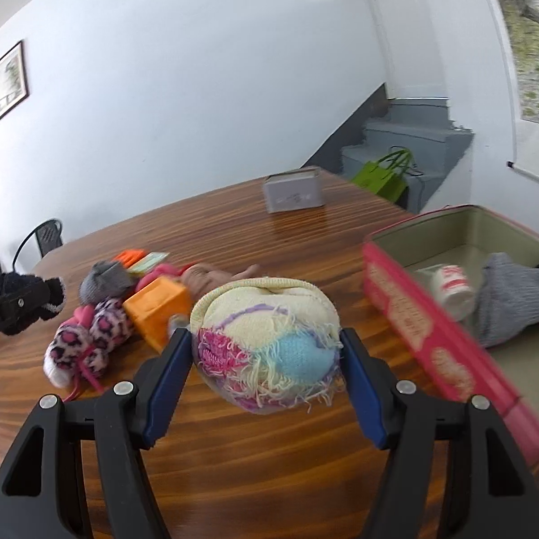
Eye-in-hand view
which is deeper the white cup or the wooden table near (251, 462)
Return JSON. Answer: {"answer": "white cup"}
which is deeper the orange cube or the pink tin
Return JSON. Answer: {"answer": "orange cube"}
which is deeper the leopard-print sock or the cream sock ball
Return JSON. Answer: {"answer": "leopard-print sock"}
Give your best guess for how wide the cream sock ball is. Use centimetres. Round it. Return JSON. Answer: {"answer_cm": 6}
how far between the orange cube near (157, 312) and the wooden table
Use centimetres. Round it. Return JSON. Answer: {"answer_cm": 15}
